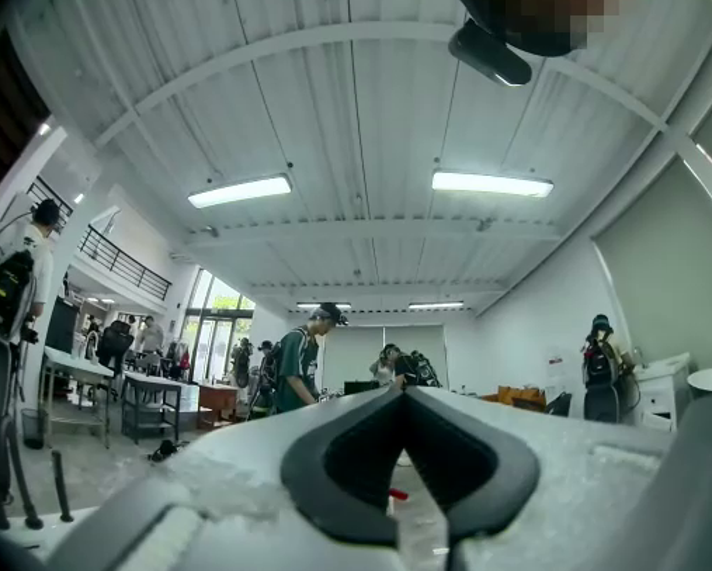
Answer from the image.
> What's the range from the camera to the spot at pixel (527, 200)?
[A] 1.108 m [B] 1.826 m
[B]
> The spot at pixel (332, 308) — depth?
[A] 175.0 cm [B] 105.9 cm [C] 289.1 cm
[A]
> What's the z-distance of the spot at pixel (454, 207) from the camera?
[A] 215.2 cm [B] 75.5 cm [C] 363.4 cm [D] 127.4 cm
[A]
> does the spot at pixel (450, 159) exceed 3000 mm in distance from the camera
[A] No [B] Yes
[A]
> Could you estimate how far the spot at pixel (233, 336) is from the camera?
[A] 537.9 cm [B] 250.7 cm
[A]
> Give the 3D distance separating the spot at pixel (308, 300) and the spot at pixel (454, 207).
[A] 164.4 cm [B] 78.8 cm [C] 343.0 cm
[C]
